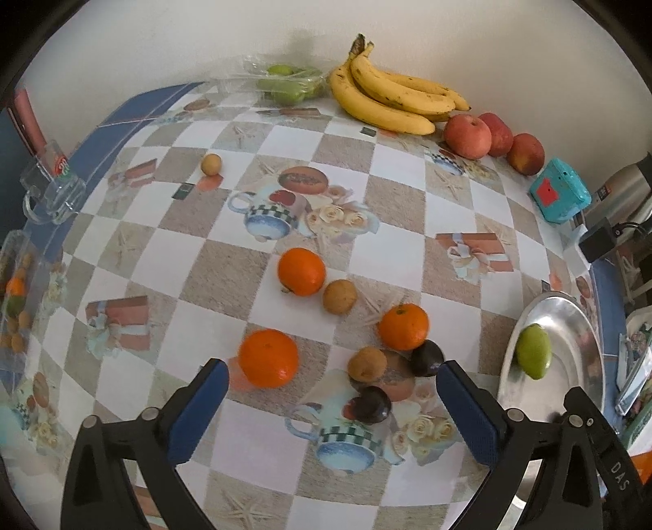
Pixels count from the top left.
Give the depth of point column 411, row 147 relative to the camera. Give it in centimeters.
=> 27.8
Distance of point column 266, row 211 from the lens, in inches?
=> 8.7
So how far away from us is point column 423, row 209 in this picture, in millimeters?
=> 239
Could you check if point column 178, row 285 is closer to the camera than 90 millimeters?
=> Nope.
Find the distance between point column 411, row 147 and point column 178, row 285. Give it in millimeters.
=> 310
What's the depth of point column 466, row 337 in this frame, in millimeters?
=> 192
